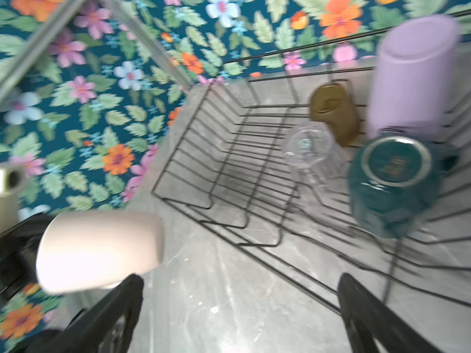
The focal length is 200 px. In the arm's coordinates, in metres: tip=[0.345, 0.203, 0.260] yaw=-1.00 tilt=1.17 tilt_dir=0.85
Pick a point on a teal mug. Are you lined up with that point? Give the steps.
Teal mug: pixel (399, 167)
Where the gripper would land, going straight down: (335, 306)
Offset right in the picture ≈ 0.103 m
Offset up in the picture ≈ 0.086 m
Picture right, in the arm's axes = (cos(yaw), sin(yaw)) = (cos(-1.00), sin(-1.00)) = (0.540, -0.841)
Picture up, in the arm's axes = (-sin(yaw), cos(yaw)) = (0.841, 0.540)
Move = offset right × picture right + offset up × picture up = 0.103 × (0.540, -0.841) + 0.086 × (0.841, 0.540) = (0.128, -0.040) m
Goal = tip + move = (0.345, 0.203) + (0.128, -0.040) = (0.473, 0.163) m
Distance to move = √(0.128² + (-0.040)²) = 0.134 m
Lined up (within 0.02 m)? 0.134 ≥ 0.02, so no
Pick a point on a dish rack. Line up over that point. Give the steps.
Dish rack: pixel (435, 275)
Where the gripper would land, going straight down: (335, 306)
Offset right in the picture ≈ 0.116 m
Offset up in the picture ≈ 0.024 m
Picture right, in the arm's axes = (cos(yaw), sin(yaw)) = (cos(-1.00), sin(-1.00)) = (0.540, -0.841)
Picture up, in the arm's axes = (-sin(yaw), cos(yaw)) = (0.841, 0.540)
Move = offset right × picture right + offset up × picture up = 0.116 × (0.540, -0.841) + 0.024 × (0.841, 0.540) = (0.083, -0.085) m
Goal = tip + move = (0.345, 0.203) + (0.083, -0.085) = (0.428, 0.118) m
Distance to move = √(0.083² + (-0.085)²) = 0.119 m
Already lined up (within 0.02 m)? 0.119 ≥ 0.02, so no
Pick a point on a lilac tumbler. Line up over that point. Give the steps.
Lilac tumbler: pixel (415, 50)
Where the gripper would land, going straight down: (335, 306)
Offset right in the picture ≈ 0.154 m
Offset up in the picture ≈ 0.182 m
Picture right, in the arm's axes = (cos(yaw), sin(yaw)) = (cos(-1.00), sin(-1.00)) = (0.540, -0.841)
Picture up, in the arm's axes = (-sin(yaw), cos(yaw)) = (0.841, 0.540)
Move = offset right × picture right + offset up × picture up = 0.154 × (0.540, -0.841) + 0.182 × (0.841, 0.540) = (0.236, -0.031) m
Goal = tip + move = (0.345, 0.203) + (0.236, -0.031) = (0.581, 0.172) m
Distance to move = √(0.236² + (-0.031)²) = 0.238 m
Already lined up (within 0.02 m)? 0.238 ≥ 0.02, so no
